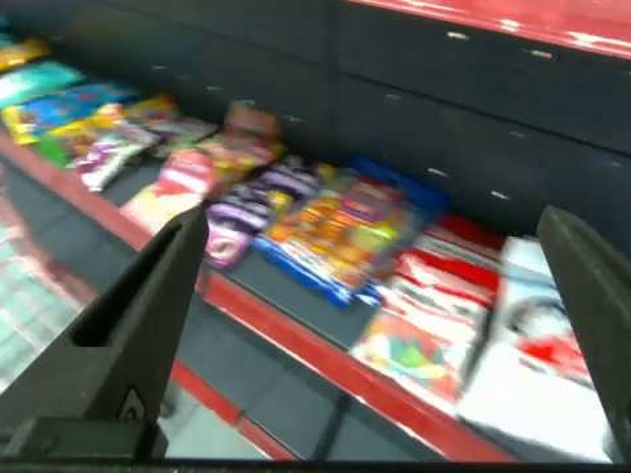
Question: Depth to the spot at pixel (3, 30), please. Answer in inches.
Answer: approximately 49.6 in

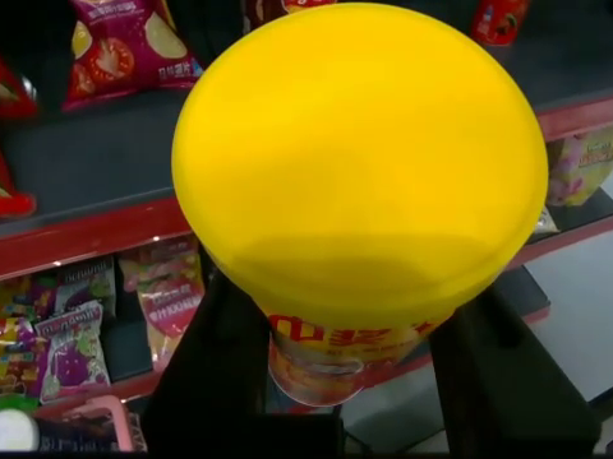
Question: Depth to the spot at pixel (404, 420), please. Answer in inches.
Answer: approximately 46.9 in

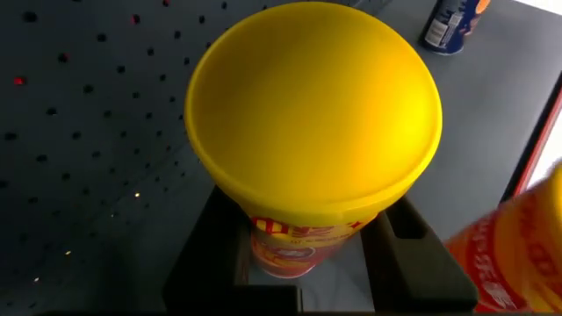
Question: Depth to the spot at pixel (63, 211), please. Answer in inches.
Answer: approximately 9.1 in

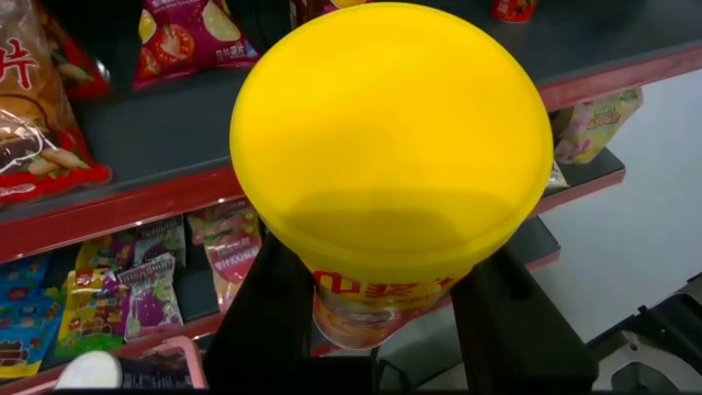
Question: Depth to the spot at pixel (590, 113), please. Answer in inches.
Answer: approximately 33.9 in

